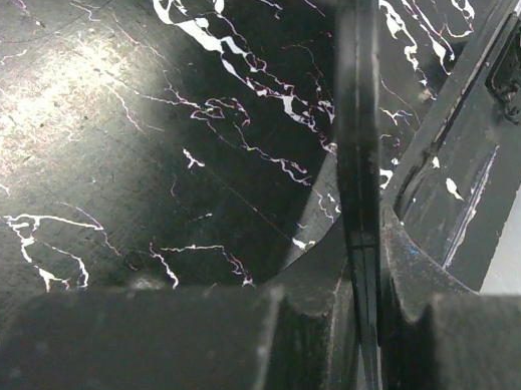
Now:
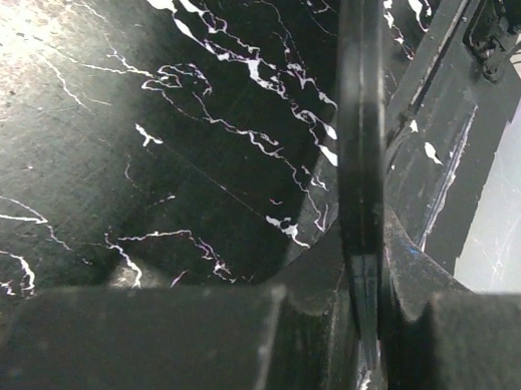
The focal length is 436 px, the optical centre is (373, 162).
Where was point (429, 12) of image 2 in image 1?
[452, 57]
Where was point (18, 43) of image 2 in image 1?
[94, 77]
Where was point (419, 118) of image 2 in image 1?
[441, 155]
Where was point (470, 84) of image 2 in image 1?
[492, 125]
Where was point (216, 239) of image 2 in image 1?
[246, 255]
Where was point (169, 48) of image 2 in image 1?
[215, 84]
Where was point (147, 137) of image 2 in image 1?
[191, 160]
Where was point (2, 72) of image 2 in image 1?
[80, 100]
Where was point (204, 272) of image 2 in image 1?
[233, 285]
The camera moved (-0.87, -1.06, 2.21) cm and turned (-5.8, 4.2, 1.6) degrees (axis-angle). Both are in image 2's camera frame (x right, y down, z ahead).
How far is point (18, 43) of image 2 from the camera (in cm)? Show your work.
Match in image 1: (94, 77)
Lens distortion: too large to triangulate
Depth ≈ 20.3 cm
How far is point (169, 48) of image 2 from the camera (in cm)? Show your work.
Match in image 1: (215, 84)
Lens distortion: small
Without the rotation = (215, 84) rotated by (5.8, -4.2, -1.6) degrees = (171, 39)
Shift in y = 39 - 48 = -9 px, too small to triangulate
Depth ≈ 25.0 cm
